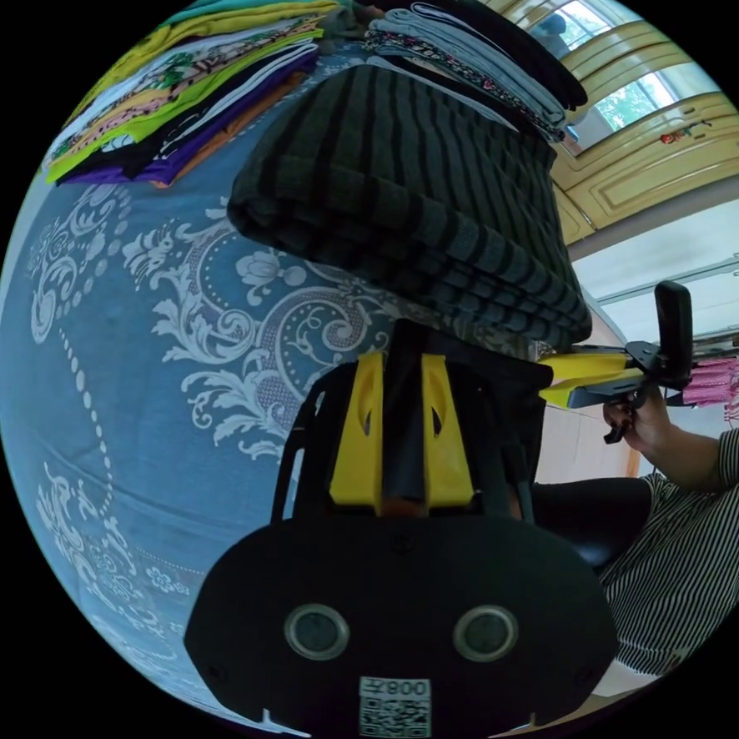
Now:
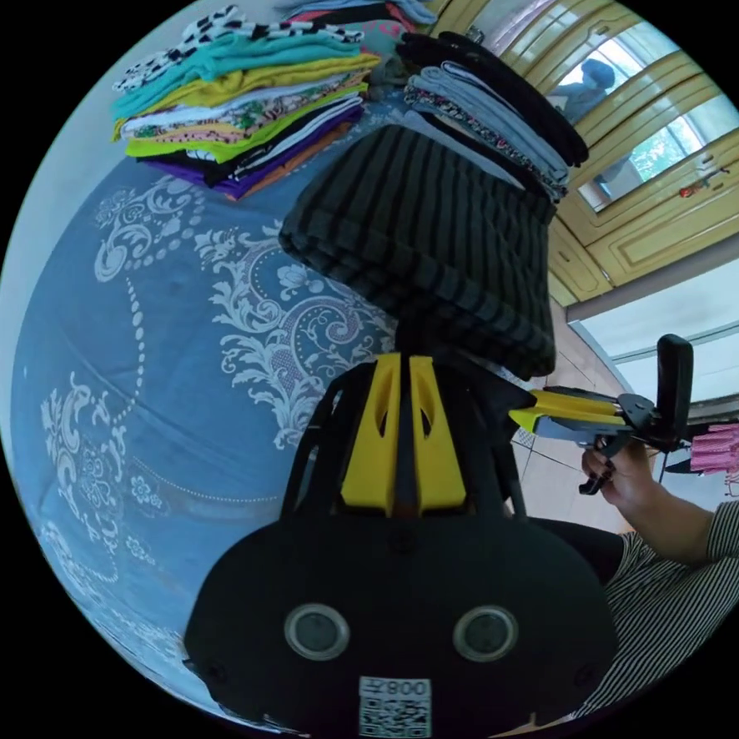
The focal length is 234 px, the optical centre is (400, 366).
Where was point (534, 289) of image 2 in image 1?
[557, 243]
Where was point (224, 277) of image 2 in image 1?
[166, 292]
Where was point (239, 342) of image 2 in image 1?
[207, 381]
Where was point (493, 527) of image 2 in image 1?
on the gripper
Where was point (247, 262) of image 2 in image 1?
[191, 263]
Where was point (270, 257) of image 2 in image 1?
[222, 248]
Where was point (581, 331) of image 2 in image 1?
hidden
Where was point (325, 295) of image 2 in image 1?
[311, 286]
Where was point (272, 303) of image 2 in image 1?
[237, 313]
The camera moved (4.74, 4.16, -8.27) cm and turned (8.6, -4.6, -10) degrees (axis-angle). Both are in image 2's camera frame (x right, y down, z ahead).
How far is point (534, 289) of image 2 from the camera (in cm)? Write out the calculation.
In image 1: (557, 243)
Lens distortion: too large to triangulate
Estimated depth ~ 36.3 cm
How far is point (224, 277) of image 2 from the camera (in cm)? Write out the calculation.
In image 1: (166, 292)
Lens distortion: too large to triangulate
Estimated depth ~ 26.6 cm
